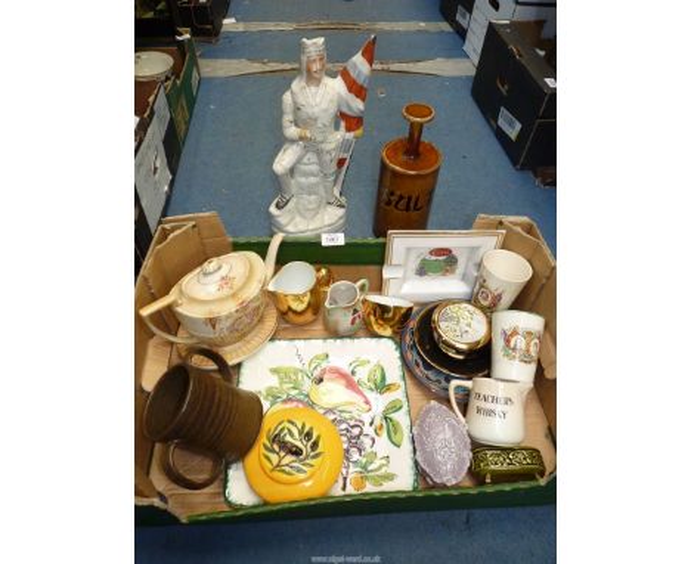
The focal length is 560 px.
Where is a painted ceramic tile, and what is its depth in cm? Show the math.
Location: (344, 402)
Edges: (259, 352), (414, 458)
Apparent span = sqrt((414 - 259)^2 + (458 - 352)^2) = 188 px
True span ≈ 28.1 cm
Depth = focal length * true span / apparent span = 560 * 28.1 / 188 = 83.7 cm
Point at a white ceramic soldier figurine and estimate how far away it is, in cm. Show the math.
Location: (310, 148)
Edges: (304, 234), (319, 37)
Apparent span = sqrt((319 - 304)^2 + (234 - 37)^2) = 198 px
True span ≈ 33.3 cm
Depth = focal length * true span / apparent span = 560 * 33.3 / 198 = 94.2 cm
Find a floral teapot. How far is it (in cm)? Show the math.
Location: (219, 298)
Edges: (160, 335), (282, 238)
Apparent span = sqrt((282 - 160)^2 + (335 - 238)^2) = 156 px
True span ≈ 22.0 cm
Depth = focal length * true span / apparent span = 560 * 22.0 / 156 = 79.0 cm
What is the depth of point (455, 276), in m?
0.934
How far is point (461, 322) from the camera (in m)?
0.817
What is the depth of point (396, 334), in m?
0.913
